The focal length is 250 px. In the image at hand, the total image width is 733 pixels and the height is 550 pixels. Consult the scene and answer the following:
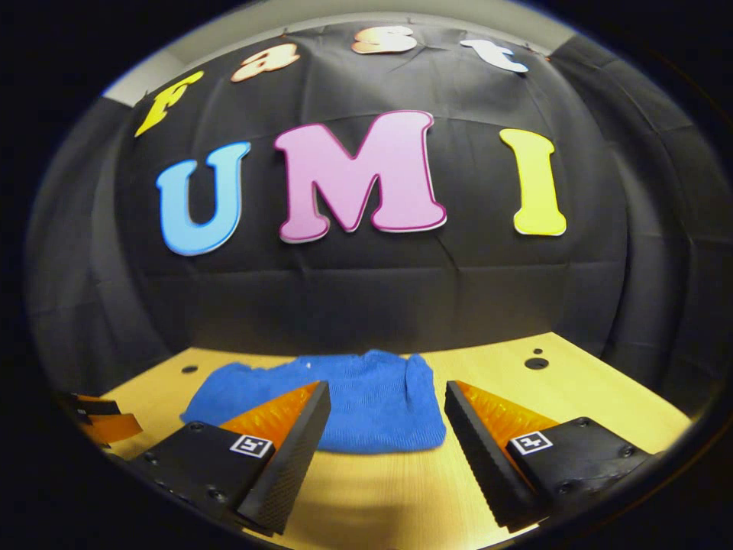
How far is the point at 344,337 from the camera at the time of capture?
56.0 centimetres

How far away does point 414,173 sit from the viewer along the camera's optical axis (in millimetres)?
447

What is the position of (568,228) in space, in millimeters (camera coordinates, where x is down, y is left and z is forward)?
(-135, -493, 439)

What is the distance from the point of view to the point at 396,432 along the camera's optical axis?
0.277 metres

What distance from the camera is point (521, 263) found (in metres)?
0.473

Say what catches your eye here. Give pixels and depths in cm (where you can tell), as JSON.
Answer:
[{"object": "light wooden table", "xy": [579, 397]}, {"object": "garment", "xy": [365, 397], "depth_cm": 38.1}]

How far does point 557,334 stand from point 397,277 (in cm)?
50.0

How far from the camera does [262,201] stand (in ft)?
1.596

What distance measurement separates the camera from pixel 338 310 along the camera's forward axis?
54.2 centimetres

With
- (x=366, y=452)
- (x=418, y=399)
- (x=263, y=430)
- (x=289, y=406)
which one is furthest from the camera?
(x=418, y=399)

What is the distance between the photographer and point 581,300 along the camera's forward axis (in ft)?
1.572

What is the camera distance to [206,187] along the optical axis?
0.478 metres

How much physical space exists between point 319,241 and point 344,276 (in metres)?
0.100

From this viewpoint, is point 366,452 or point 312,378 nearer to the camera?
point 366,452

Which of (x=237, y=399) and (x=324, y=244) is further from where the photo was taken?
(x=324, y=244)

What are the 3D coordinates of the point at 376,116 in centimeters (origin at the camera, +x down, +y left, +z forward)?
(-39.4, -1.5, 42.9)

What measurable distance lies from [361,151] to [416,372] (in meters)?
0.516

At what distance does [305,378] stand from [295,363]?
0.246ft
